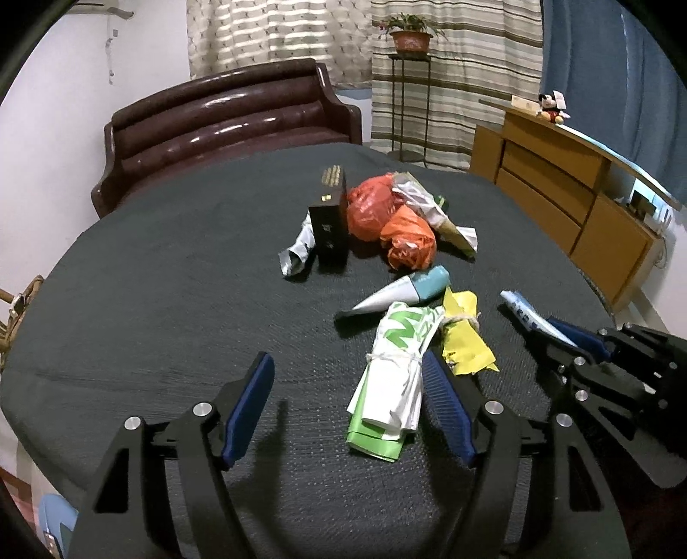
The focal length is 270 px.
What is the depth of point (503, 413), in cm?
6.6
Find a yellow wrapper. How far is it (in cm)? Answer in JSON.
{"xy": [466, 350], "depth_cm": 11.2}
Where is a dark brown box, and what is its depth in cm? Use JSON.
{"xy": [327, 212], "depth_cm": 15.4}
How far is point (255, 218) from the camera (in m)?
0.26
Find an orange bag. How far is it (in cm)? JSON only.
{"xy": [413, 243], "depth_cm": 15.1}
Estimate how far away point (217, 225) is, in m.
0.25
